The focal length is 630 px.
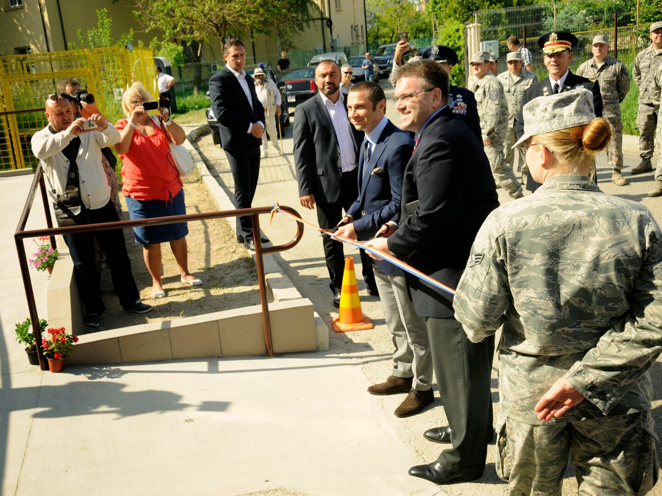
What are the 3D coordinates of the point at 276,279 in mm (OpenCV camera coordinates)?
(-485, 283, 5695)

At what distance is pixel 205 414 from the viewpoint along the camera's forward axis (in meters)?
4.06

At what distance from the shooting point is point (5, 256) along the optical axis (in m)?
7.34

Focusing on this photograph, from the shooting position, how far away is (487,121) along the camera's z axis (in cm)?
889

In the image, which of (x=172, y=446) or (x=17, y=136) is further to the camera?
(x=17, y=136)

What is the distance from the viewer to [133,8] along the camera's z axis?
3752 cm

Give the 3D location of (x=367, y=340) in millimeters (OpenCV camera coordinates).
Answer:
(297, 748, 5129)

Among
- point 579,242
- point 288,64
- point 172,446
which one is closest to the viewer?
point 579,242

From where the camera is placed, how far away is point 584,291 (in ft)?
6.65

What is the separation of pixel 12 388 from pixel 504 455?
348 centimetres

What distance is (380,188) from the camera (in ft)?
14.1

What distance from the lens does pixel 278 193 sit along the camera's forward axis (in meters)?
11.1

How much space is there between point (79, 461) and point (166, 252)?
4463 mm

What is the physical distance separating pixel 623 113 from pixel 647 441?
12800 millimetres

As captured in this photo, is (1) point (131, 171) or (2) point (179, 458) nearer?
(2) point (179, 458)

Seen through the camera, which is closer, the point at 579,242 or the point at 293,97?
the point at 579,242

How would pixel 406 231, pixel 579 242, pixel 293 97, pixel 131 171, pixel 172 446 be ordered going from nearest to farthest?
pixel 579 242
pixel 406 231
pixel 172 446
pixel 131 171
pixel 293 97

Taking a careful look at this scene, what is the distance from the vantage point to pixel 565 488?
3.19 meters

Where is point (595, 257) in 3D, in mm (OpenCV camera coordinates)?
(837, 30, 1990)

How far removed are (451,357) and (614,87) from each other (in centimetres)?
766

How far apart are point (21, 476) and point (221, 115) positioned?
449 centimetres

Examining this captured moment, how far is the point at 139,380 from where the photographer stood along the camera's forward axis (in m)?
4.49

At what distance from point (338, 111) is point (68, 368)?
311cm
